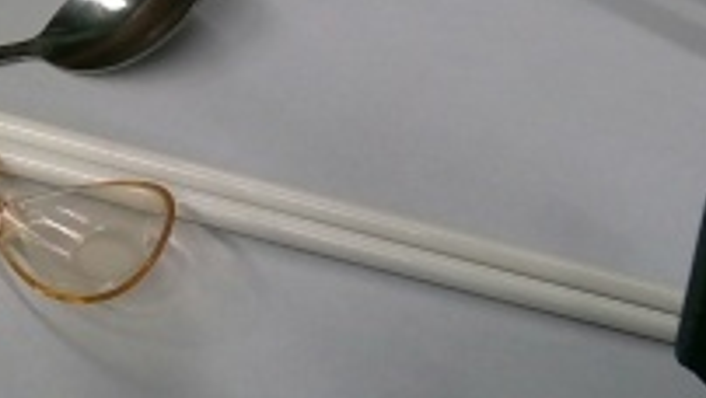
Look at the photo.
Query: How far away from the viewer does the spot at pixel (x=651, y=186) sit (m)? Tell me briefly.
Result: The camera is 0.158 m from the spot at pixel (x=651, y=186).
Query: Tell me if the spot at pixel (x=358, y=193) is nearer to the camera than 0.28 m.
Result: Yes.
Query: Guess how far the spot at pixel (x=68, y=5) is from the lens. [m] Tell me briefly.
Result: Somewhere near 0.178 m.
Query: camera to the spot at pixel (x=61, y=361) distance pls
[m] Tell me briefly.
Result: I'd estimate 0.138 m.
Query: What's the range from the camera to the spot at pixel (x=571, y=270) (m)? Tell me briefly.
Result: Somewhere near 0.146 m.
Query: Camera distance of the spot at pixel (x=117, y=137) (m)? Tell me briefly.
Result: It's roughly 0.167 m from the lens.
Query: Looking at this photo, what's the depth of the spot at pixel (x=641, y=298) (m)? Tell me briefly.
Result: It's roughly 0.143 m from the lens.
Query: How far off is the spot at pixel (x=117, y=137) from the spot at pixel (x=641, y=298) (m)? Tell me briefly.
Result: About 0.111 m.
